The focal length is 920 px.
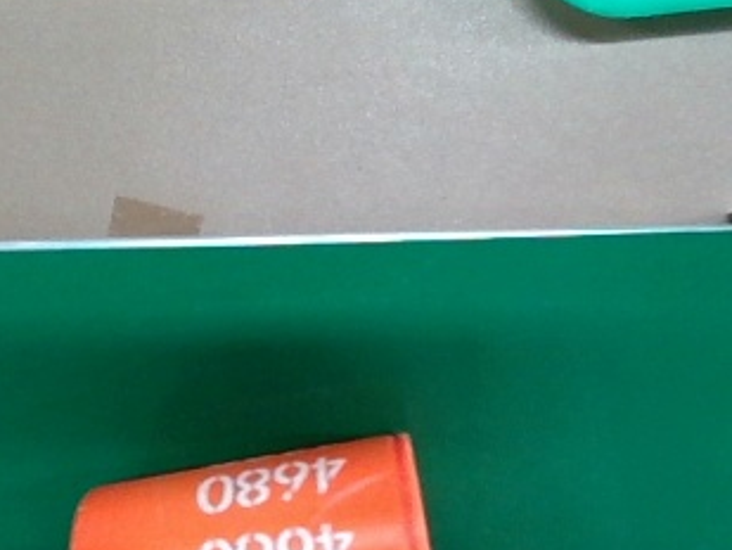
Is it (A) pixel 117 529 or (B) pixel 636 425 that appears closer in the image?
(A) pixel 117 529

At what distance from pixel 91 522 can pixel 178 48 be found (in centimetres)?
15.9

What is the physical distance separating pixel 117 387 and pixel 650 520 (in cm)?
14.3

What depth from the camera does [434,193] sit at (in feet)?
0.99

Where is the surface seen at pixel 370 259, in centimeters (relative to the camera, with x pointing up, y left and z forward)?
(0.4, -0.1, 23.3)

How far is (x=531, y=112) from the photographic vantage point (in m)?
0.30

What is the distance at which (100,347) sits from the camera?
0.24 m

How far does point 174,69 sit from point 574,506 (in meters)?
0.18

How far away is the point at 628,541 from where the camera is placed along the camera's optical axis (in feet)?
0.78

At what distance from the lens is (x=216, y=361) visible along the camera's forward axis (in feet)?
0.77

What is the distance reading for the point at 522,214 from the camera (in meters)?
0.30

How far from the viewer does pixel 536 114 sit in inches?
11.76

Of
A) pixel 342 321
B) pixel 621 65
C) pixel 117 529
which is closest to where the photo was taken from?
pixel 117 529

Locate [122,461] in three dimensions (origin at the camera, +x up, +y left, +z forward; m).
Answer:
(-0.049, 0.064, 0.238)

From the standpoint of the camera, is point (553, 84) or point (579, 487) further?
point (553, 84)

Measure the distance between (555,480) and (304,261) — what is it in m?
0.09

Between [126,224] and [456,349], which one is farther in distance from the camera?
[126,224]

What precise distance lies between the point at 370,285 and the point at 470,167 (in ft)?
0.27

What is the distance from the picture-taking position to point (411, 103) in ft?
0.98

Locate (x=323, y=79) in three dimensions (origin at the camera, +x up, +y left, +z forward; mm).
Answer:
(63, 14, 299)

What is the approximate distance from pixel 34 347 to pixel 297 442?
0.237 feet

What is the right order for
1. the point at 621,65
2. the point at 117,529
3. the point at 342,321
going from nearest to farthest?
the point at 117,529
the point at 342,321
the point at 621,65

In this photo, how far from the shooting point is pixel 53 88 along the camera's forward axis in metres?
0.30
